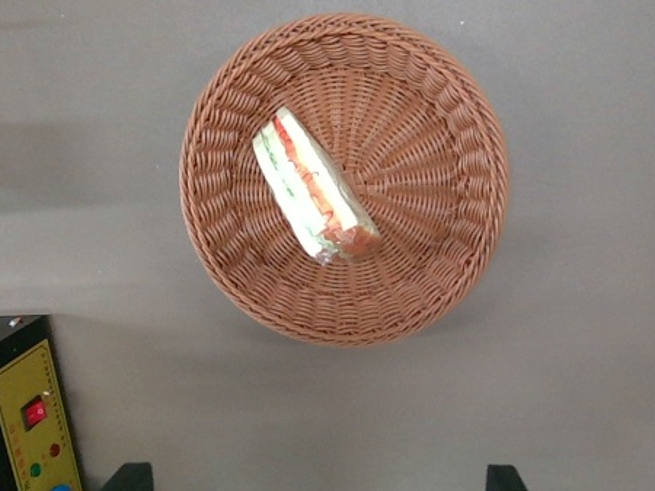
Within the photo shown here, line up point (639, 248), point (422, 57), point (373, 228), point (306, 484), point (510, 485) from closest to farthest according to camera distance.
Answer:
point (510, 485) < point (422, 57) < point (373, 228) < point (639, 248) < point (306, 484)

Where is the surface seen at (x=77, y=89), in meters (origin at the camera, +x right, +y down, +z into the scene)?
(-0.236, -0.147, 0.566)

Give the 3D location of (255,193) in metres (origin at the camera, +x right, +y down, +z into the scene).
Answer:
(-0.068, -0.050, 0.557)

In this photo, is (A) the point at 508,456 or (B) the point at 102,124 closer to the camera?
(B) the point at 102,124

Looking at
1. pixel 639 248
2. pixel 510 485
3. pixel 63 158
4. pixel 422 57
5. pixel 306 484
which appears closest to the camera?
pixel 510 485

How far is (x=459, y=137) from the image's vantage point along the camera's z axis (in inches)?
20.52

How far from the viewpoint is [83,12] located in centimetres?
55.1

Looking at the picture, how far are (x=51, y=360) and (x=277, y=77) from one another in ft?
1.255

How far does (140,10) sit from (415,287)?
362 millimetres

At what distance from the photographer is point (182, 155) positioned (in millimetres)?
515

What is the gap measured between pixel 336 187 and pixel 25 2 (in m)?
0.346

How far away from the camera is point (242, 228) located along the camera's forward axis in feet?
1.861

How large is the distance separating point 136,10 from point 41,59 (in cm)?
10.3

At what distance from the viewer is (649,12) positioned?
1.647 ft

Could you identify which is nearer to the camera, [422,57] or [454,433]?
[422,57]

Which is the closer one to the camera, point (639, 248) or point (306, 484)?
point (639, 248)

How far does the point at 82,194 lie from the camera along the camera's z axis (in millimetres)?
589

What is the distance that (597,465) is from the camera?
1.971ft

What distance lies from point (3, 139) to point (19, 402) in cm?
25.7

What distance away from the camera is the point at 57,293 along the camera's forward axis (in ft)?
2.018

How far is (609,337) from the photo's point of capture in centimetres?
56.9

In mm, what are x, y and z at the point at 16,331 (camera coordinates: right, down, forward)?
(-302, 85, 565)

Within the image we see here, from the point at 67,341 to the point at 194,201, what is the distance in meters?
0.241
